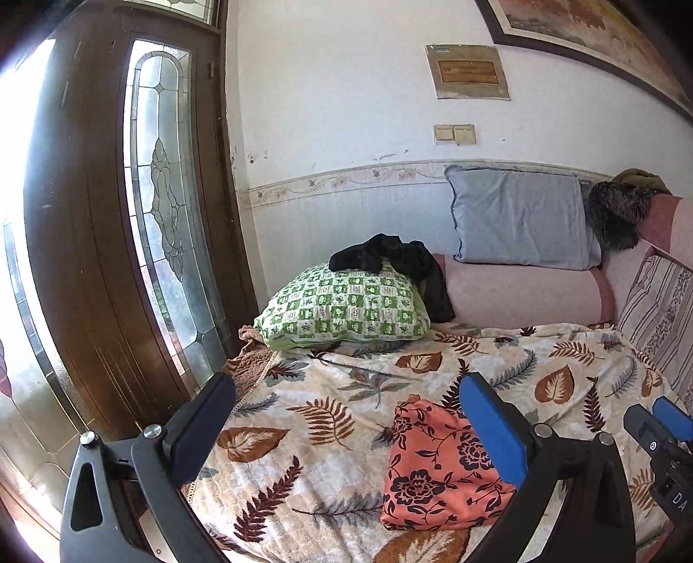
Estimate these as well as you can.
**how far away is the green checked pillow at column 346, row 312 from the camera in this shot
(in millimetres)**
746 millimetres

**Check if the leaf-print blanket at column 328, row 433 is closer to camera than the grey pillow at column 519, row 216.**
yes

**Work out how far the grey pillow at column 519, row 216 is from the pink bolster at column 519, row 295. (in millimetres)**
289 millimetres

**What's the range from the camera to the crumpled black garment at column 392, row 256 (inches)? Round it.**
34 inches

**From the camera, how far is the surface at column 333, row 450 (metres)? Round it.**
0.45 metres

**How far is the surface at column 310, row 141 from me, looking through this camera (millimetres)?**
1036 millimetres

